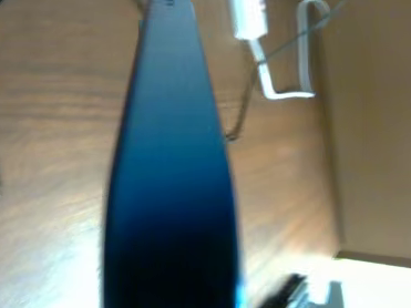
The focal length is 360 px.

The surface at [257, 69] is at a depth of 602 mm.
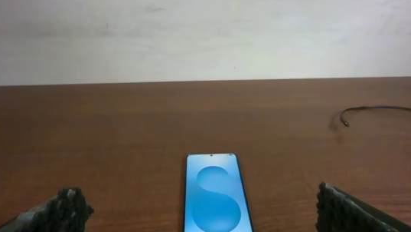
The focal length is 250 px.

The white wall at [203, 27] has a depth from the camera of 563 mm.
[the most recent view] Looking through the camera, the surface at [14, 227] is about 64 mm away.
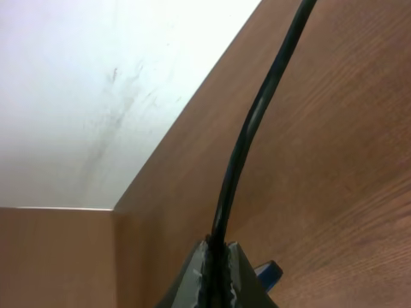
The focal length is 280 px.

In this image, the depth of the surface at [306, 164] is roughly 348 mm.
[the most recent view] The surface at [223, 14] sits 491 mm from the camera.
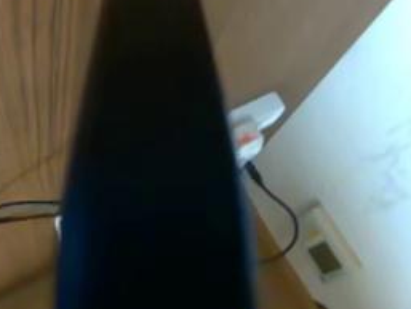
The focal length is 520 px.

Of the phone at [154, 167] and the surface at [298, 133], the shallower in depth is the phone at [154, 167].
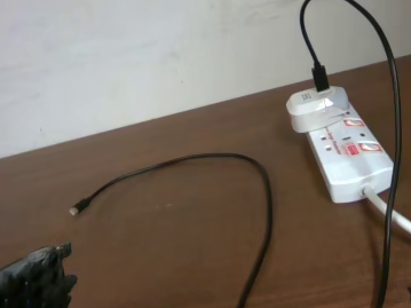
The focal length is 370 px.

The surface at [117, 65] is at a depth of 607 mm.
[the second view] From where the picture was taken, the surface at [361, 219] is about 71 mm away.
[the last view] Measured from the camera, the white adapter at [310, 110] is 406 mm away.
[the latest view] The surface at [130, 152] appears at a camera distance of 571 mm.
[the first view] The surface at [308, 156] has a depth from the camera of 788 mm.
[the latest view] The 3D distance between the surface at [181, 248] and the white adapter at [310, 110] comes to 201 mm.
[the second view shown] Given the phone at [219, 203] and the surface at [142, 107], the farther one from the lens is the surface at [142, 107].
